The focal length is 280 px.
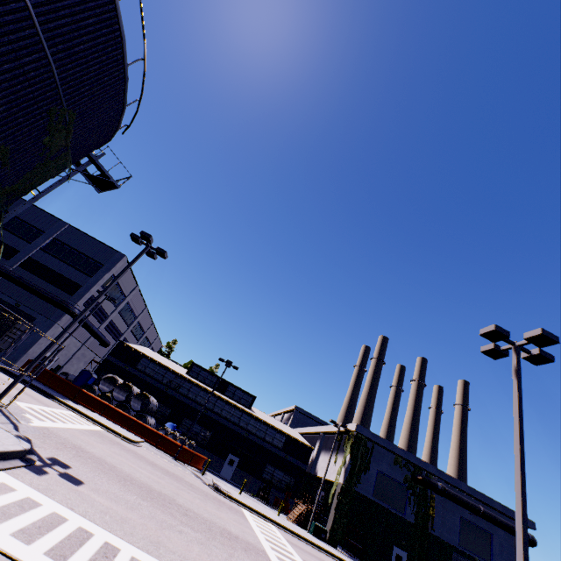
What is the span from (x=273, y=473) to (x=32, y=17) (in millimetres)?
42471

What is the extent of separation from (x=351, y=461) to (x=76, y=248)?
38986 millimetres

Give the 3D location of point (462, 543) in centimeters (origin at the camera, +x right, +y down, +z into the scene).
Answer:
(1874, 2705, 2891)

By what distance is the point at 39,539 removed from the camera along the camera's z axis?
5352 mm

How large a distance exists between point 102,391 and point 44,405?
13.1m

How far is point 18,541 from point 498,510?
141 ft

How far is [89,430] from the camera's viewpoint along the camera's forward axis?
18375 mm

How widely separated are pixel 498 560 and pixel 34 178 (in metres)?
49.2

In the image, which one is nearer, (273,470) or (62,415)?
(62,415)

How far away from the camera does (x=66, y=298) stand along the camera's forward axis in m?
30.2

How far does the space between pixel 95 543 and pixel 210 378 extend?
37088 mm

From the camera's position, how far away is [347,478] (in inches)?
1124

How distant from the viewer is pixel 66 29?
8.46 meters

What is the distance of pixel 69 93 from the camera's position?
380 inches

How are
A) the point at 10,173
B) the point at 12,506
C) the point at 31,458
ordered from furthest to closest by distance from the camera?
the point at 10,173 → the point at 31,458 → the point at 12,506

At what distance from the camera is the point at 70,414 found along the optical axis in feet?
67.3

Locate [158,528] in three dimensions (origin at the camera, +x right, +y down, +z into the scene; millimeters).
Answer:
(-3917, 7932, 8984)

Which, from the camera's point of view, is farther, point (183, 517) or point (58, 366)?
point (58, 366)

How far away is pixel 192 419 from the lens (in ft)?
118

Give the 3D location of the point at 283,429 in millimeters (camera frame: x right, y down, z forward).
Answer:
(441, 21336, 40281)

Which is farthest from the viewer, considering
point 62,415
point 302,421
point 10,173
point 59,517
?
point 302,421

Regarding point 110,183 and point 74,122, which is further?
point 110,183

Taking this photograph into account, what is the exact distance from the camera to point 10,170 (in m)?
9.63
